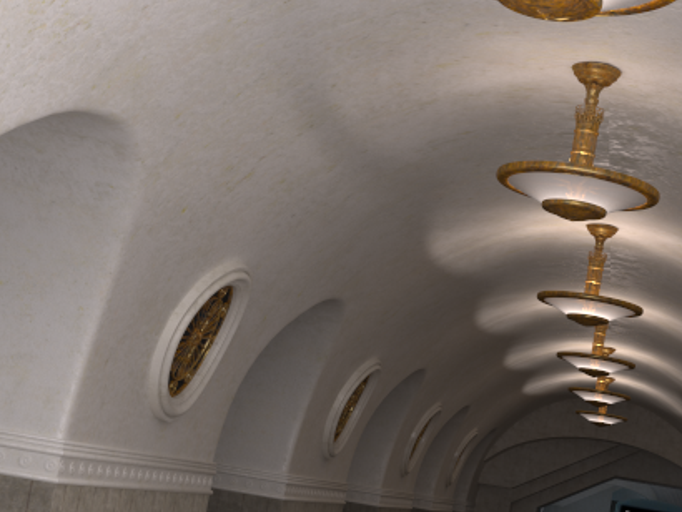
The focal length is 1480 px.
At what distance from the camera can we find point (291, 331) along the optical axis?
14.3 metres

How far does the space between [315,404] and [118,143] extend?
7.34 meters

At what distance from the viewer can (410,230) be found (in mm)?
12742

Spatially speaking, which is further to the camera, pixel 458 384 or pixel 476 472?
pixel 476 472

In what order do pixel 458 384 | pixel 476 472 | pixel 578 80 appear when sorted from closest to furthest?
pixel 578 80 < pixel 458 384 < pixel 476 472

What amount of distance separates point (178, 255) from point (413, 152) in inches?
82.6

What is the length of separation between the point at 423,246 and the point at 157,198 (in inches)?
207

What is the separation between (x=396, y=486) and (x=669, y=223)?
387 inches

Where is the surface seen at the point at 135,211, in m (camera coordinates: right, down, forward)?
(-1.14, -0.24, 8.46)

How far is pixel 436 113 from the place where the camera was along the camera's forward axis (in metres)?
9.95

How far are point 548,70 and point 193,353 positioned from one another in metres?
3.27

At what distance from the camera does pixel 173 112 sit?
26.0 ft

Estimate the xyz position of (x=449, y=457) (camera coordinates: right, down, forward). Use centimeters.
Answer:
(200, 371, 2689)

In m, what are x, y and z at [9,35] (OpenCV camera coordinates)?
(-1.34, -0.89, 6.26)

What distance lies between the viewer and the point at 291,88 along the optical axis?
28.2 ft

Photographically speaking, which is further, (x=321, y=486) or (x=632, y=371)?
(x=632, y=371)

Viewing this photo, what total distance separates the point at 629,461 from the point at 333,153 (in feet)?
85.4

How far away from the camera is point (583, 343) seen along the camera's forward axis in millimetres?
22791

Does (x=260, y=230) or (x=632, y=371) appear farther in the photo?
(x=632, y=371)

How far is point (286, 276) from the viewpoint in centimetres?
1159

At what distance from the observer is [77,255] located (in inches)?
342

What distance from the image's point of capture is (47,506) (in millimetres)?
8721

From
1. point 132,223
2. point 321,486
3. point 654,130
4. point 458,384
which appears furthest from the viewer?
point 458,384
